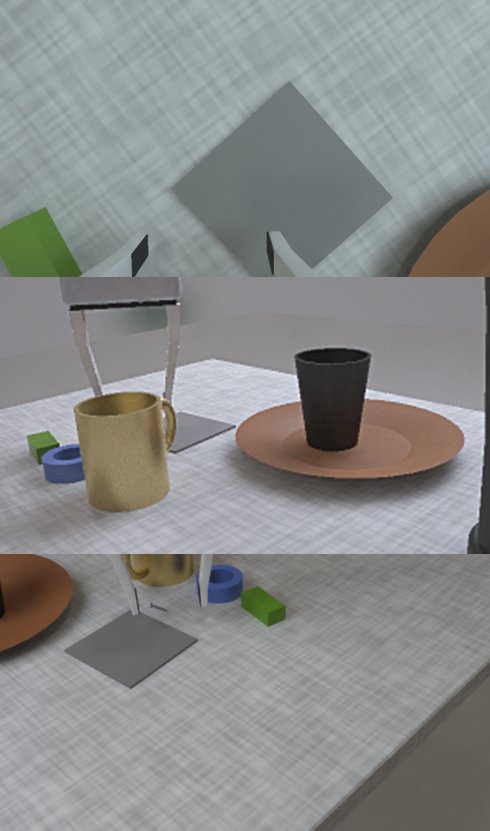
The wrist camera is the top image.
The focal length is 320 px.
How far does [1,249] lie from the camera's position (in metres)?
0.172

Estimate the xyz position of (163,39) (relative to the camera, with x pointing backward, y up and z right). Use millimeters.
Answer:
(-183, 56, -46)

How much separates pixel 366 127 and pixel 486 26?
3.58 inches

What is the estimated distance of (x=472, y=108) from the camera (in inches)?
7.43

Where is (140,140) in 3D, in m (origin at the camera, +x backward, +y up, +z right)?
(-0.186, -0.001, -0.061)

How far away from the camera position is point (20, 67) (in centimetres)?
18.3

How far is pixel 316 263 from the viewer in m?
0.190

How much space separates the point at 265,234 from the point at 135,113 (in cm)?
10.4

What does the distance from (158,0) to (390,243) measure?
7.83 inches

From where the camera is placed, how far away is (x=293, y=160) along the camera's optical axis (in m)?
0.186

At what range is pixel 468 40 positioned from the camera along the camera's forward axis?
186mm

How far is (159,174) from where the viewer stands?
18.8cm

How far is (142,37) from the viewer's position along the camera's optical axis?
183 mm

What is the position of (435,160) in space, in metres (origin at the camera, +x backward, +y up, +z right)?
(-0.190, -0.013, 0.114)

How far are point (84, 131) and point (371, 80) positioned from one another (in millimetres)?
170

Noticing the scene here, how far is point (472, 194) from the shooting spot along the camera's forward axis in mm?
192
